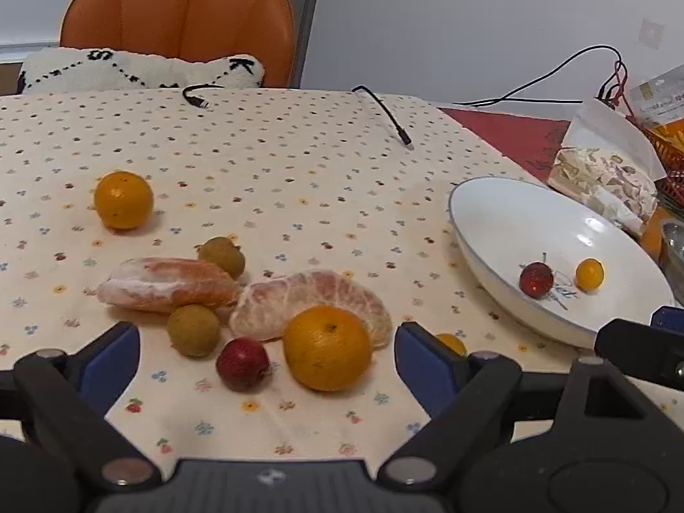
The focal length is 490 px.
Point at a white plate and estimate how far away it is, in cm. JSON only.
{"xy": [504, 221], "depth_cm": 37.5}
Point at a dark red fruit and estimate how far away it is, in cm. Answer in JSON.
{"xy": [537, 277], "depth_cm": 29.8}
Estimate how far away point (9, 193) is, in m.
0.321
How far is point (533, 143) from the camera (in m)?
0.653
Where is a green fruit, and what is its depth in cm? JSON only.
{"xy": [194, 327], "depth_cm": 22.1}
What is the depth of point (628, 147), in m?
0.440
